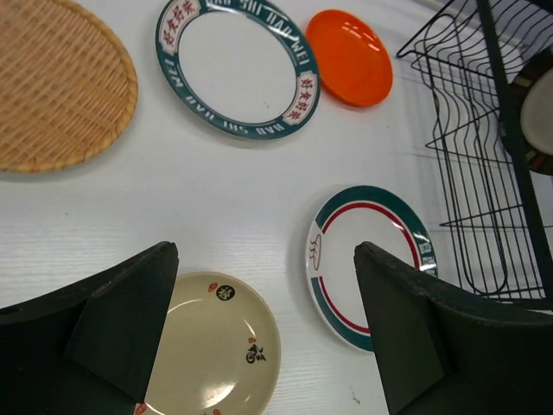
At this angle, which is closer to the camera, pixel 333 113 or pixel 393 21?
pixel 333 113

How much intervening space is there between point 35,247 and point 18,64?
16.2cm

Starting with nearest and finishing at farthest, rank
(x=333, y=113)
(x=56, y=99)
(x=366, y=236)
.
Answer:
1. (x=56, y=99)
2. (x=366, y=236)
3. (x=333, y=113)

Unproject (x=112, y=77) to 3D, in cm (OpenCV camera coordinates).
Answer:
(-15.8, -12.9, 32.0)

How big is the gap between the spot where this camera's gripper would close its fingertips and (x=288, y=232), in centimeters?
23.1

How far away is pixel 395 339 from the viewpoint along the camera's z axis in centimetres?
10.4

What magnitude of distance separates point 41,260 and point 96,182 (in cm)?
7.9

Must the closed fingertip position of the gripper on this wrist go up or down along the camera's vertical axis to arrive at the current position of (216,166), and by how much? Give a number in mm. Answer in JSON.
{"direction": "up", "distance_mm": 65}

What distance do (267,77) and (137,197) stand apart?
214mm

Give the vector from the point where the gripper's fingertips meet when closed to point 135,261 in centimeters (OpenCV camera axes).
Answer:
(-4.5, 0.1, -3.1)

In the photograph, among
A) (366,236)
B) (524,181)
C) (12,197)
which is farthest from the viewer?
(366,236)

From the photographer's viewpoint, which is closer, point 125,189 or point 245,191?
point 125,189

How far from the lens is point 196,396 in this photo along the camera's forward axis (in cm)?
29.8

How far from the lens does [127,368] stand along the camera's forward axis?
10.3 centimetres

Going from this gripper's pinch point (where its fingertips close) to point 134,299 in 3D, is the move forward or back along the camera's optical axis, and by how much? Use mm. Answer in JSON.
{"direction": "back", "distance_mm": 42}

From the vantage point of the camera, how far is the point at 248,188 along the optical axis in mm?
371

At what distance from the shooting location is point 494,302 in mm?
83

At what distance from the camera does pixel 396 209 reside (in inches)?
17.30

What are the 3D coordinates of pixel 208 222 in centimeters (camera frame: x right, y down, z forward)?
(-7.1, 1.0, 34.3)

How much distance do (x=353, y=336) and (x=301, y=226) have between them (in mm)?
133

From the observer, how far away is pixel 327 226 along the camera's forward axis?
394mm

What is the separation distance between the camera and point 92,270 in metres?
0.29

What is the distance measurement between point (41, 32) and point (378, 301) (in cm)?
36.9

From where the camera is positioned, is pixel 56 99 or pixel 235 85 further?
pixel 235 85

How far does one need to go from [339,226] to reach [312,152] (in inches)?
3.82

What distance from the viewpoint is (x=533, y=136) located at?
57.2 cm

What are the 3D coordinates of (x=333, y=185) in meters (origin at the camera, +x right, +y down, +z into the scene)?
(0.068, -0.034, 0.423)
